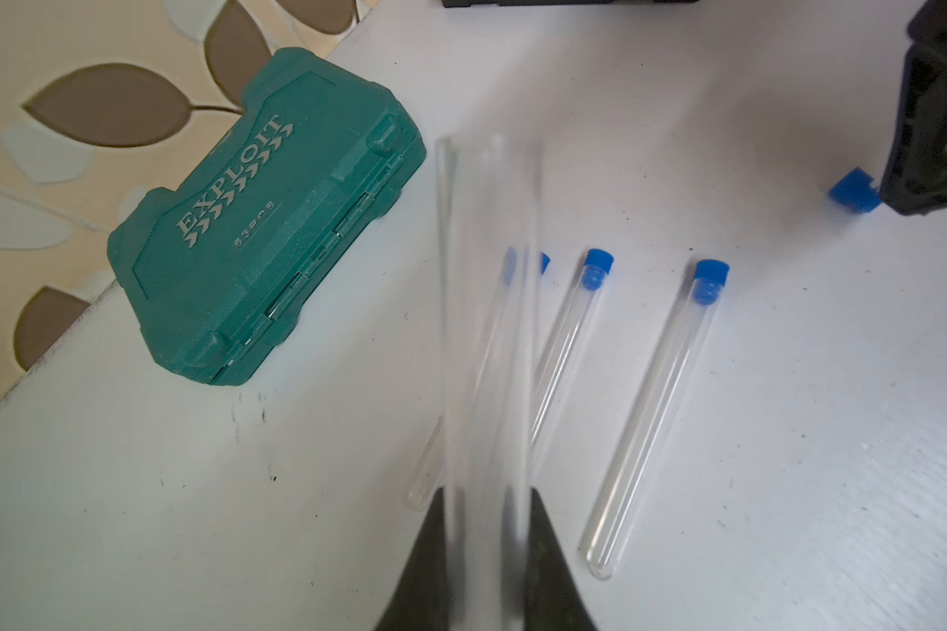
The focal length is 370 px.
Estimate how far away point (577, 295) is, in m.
0.227
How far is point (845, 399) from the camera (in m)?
0.172
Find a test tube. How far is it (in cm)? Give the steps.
Pixel: (653, 414)
Edges: (591, 572), (712, 260)
Span in pixels = √((712 − 591)² + (572 − 260)²) = 335 px
Actual span ≈ 16.2 cm
Distance from the camera = focal length × actual span / span in pixels = 370 × 16.2 / 335 = 17.9 cm
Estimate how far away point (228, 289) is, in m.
0.246
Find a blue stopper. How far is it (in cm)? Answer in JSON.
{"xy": [853, 192], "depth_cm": 20.0}
